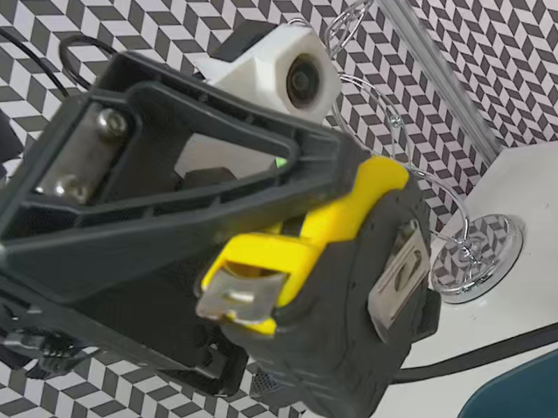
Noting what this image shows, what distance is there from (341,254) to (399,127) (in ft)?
2.273

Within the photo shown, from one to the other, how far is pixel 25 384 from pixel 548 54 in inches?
29.81

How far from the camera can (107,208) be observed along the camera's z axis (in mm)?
126

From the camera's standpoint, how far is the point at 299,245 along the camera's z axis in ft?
0.365

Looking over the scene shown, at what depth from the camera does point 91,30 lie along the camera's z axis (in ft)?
2.180

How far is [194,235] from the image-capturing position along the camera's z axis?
0.121 metres

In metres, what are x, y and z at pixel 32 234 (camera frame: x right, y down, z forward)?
(-0.058, 0.007, 0.135)

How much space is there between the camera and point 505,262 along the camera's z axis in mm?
540

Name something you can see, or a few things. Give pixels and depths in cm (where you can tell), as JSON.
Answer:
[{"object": "black-and-yellow tape measure", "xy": [341, 333], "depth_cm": 11.6}, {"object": "wire rack", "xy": [478, 253]}]

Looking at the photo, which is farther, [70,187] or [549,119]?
[549,119]

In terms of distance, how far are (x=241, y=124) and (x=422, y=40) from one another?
0.706 meters

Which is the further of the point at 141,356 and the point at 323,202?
the point at 141,356

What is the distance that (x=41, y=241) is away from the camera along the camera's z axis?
13.1 centimetres

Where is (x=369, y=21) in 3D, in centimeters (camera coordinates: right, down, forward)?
(15.0, -27.6, 74.8)

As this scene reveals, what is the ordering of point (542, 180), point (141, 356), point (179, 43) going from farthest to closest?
point (179, 43) → point (542, 180) → point (141, 356)

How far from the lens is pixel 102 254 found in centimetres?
13.0

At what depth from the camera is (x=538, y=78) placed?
0.618 metres

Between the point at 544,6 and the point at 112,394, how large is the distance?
71.3 cm
